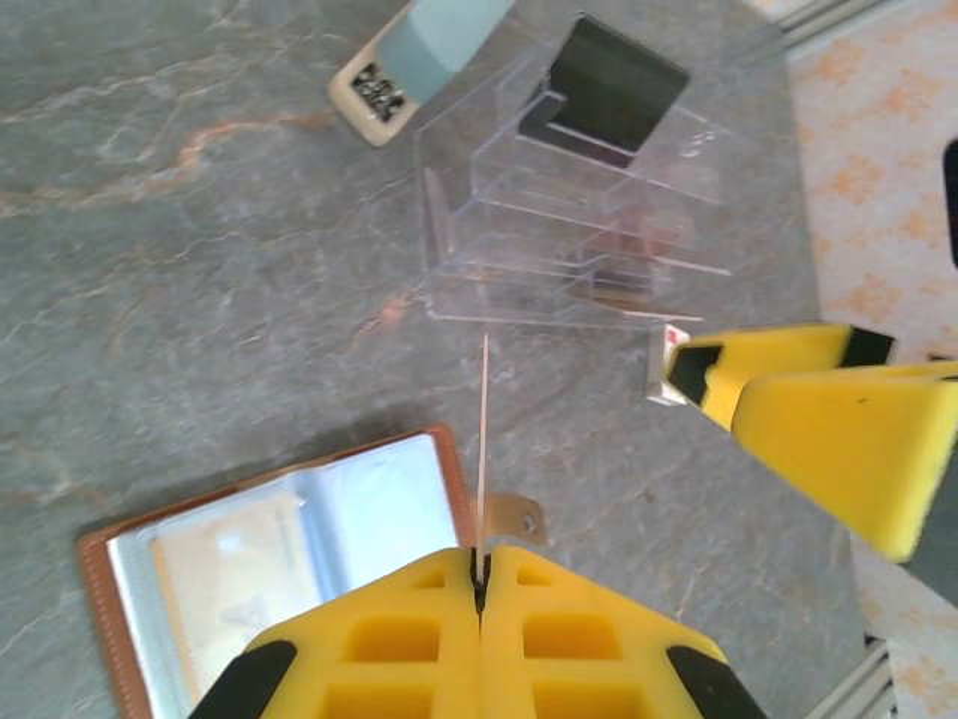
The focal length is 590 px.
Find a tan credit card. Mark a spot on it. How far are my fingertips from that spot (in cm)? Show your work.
Where the fingertips would meet: at (479, 579), depth ≈ 9.4 cm
Tan credit card: at (234, 569), depth ≈ 22.7 cm
Forward = object depth - fingertip depth = 22.7 - 9.4 = 13.3 cm
Right of the fingertips ≈ -9.3 cm
Down from the fingertips ≈ 4.6 cm
Total distance = sqrt(forward^2 + right^2 + down^2) = sqrt(13.3^2 + (-9.3)^2 + 4.6^2) = 16.9 cm
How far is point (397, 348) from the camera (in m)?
0.301
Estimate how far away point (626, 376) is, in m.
0.418
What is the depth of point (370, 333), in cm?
29.2
